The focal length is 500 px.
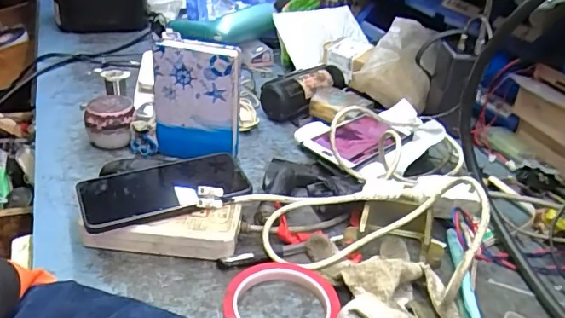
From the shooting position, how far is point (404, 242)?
1.669 feet

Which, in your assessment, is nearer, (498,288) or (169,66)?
(498,288)

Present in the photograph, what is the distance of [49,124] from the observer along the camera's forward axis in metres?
0.683

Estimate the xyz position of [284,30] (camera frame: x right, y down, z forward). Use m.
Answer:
(0.003, -0.236, 0.909)

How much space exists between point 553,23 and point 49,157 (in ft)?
2.176

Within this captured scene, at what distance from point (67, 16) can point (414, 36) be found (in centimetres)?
71.5

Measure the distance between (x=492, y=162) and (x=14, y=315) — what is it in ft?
1.954

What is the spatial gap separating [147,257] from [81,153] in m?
0.216

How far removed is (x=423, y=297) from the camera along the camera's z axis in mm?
452

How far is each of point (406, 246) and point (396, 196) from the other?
5.3 centimetres

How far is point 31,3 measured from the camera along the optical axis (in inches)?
55.53

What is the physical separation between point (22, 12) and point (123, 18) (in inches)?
24.79

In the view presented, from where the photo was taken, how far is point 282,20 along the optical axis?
0.888 metres

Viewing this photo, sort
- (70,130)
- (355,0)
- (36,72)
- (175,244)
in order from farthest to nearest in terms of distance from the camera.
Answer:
(355,0) → (36,72) → (70,130) → (175,244)

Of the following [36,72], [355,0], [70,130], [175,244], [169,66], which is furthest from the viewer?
[355,0]

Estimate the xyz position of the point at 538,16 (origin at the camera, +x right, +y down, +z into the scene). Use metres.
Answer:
(0.338, -0.188, 0.656)

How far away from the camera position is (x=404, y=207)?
0.507 metres

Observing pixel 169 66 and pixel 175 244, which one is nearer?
pixel 175 244

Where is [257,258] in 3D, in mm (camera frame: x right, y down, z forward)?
(-24, 95, 474)

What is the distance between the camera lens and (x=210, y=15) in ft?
3.199

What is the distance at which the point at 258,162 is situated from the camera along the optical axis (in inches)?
25.13

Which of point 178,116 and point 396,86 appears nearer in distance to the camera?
point 178,116

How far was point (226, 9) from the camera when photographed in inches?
38.42
